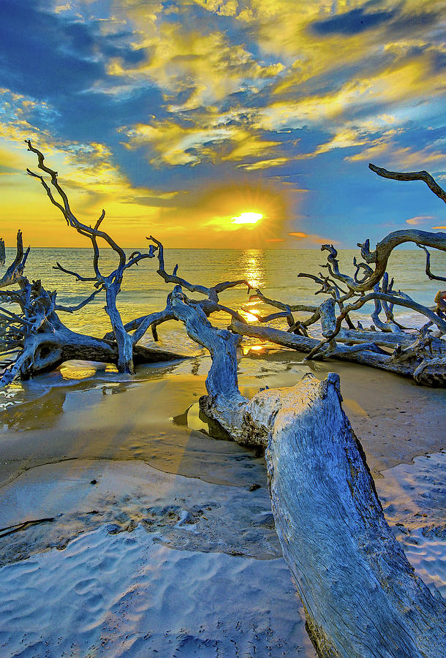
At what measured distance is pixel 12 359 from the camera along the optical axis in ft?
26.8

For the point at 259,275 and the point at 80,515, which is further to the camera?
the point at 259,275

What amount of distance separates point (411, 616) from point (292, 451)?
3.56 ft

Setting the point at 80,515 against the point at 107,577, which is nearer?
the point at 107,577

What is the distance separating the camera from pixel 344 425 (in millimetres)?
2475

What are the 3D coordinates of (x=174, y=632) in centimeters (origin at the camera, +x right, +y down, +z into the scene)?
(-25, 153, 180)

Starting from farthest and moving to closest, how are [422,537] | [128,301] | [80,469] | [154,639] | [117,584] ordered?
[128,301] → [80,469] → [422,537] → [117,584] → [154,639]

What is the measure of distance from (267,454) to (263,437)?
86 cm

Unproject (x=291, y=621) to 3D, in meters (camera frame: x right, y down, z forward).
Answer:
(0.36, 1.53, 1.87)

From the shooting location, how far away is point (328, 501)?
1.97 m

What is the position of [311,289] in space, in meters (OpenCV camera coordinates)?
(6.05, -2.67, 24.31)

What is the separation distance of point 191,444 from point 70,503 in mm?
1417

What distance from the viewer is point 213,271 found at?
130 feet

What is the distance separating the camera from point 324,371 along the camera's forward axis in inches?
290

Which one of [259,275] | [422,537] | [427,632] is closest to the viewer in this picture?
[427,632]

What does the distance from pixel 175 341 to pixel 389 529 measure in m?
8.90

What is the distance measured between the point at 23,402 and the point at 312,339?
6.25m

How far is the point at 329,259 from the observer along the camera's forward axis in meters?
8.66

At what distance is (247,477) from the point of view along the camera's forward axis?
338 centimetres

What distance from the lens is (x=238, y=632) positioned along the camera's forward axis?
1806mm

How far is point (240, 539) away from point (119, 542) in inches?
32.3

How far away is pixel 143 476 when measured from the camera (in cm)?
333

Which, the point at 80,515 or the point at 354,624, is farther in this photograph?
the point at 80,515
